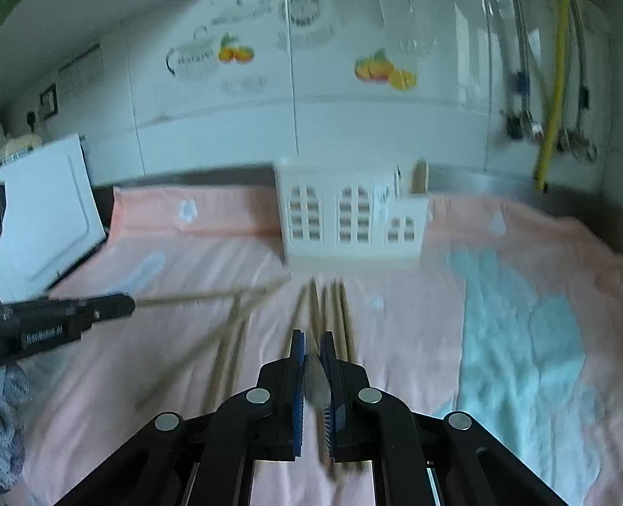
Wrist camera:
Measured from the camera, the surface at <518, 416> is 17.6 cm away.
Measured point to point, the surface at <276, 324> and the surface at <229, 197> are 27.2 cm apart.
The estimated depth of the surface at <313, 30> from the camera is 36.8 cm.
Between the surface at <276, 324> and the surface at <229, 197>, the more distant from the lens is the surface at <229, 197>.
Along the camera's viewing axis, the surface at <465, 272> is 37.7 cm out.
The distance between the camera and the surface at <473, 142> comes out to 41.9 cm.
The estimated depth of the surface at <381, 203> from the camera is 34.1 cm.
